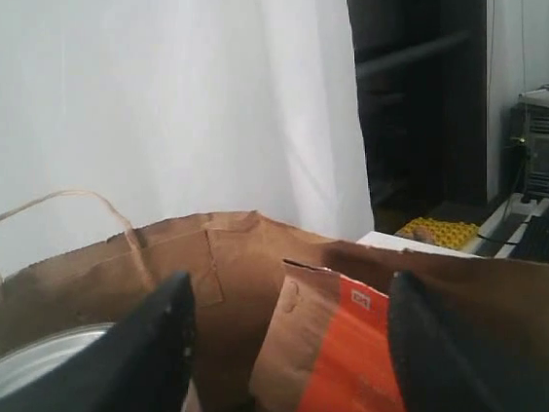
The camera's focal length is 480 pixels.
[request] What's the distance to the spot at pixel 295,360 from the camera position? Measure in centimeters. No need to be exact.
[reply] 24cm
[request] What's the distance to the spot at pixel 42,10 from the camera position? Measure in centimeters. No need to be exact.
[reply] 46cm
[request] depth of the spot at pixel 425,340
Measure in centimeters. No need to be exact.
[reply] 10cm
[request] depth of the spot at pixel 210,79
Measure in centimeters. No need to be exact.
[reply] 61cm
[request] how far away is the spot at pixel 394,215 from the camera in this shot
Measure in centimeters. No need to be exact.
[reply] 235cm
